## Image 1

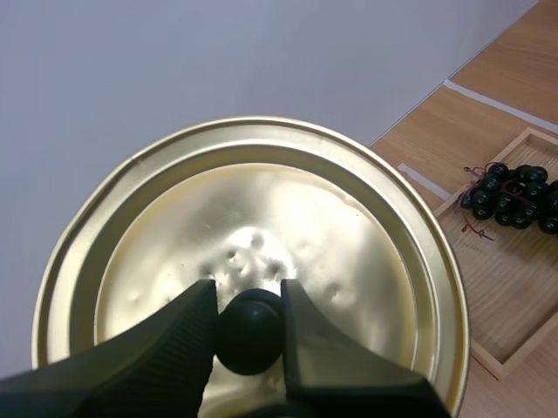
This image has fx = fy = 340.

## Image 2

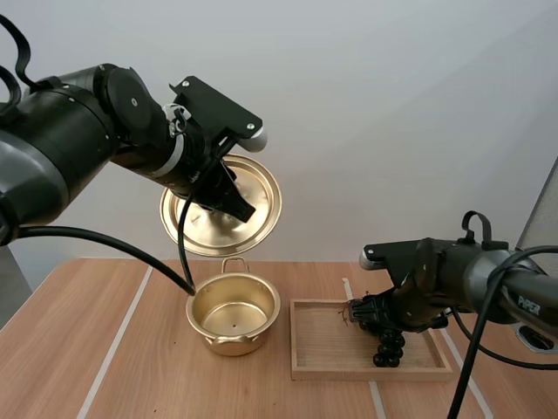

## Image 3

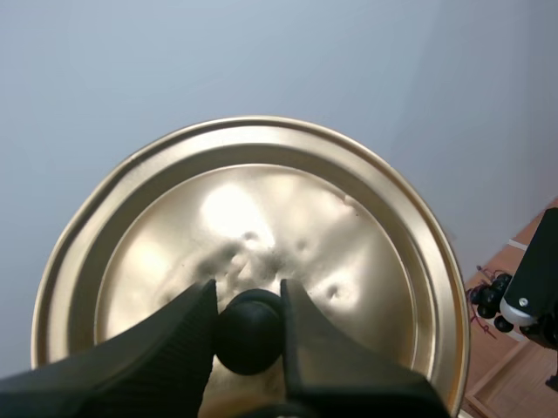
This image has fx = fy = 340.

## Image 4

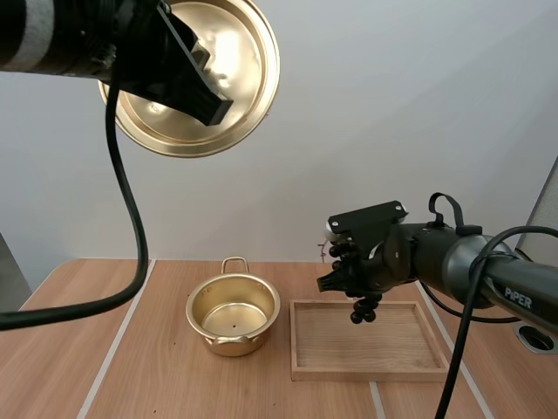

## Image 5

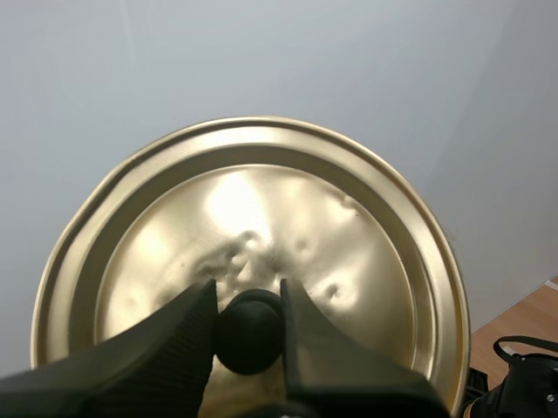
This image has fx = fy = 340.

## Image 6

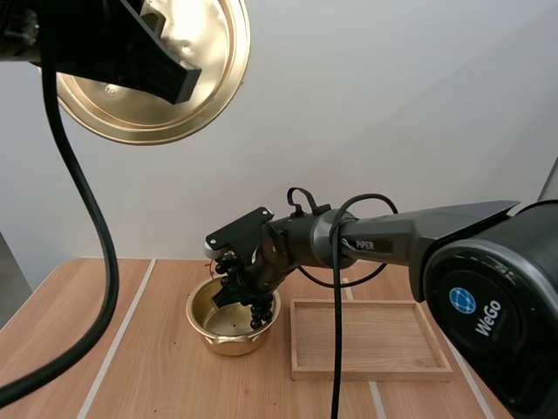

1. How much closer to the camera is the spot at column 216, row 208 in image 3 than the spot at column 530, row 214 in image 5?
0.445 m.
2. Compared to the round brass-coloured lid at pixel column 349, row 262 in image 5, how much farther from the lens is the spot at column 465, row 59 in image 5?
About 0.329 m.
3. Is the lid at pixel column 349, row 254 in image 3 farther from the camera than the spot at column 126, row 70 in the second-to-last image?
No.
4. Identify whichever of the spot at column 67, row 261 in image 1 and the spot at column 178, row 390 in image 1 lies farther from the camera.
The spot at column 67, row 261 in image 1.
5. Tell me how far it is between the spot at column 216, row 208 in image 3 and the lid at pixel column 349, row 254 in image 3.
About 0.061 m.
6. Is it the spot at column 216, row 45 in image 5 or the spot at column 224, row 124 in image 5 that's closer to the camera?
The spot at column 224, row 124 in image 5.
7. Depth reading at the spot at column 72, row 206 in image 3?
About 0.338 m.
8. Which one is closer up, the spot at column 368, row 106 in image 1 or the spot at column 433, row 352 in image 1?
The spot at column 433, row 352 in image 1.
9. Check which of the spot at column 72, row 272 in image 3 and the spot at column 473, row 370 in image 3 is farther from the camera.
The spot at column 473, row 370 in image 3.
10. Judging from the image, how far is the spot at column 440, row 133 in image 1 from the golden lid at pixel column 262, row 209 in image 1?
About 0.427 m.
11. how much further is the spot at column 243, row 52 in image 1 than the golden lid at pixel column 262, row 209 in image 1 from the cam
About 0.154 m.
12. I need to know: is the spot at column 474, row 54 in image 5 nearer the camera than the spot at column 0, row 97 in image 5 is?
No.
